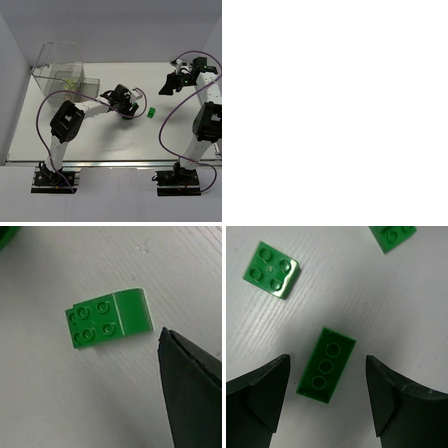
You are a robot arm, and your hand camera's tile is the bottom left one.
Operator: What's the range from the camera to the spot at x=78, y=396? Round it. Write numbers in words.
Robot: thirty-four centimetres
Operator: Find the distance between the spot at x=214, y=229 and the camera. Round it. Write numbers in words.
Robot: thirty centimetres
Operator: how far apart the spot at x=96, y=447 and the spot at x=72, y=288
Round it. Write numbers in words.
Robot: thirteen centimetres
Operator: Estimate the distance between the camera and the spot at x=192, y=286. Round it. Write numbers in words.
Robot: thirty centimetres
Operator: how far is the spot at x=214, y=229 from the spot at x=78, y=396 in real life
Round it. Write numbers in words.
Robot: sixteen centimetres
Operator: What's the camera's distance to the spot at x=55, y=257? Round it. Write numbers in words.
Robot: thirty-four centimetres
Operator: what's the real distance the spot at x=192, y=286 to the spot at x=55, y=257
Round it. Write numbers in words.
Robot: eleven centimetres
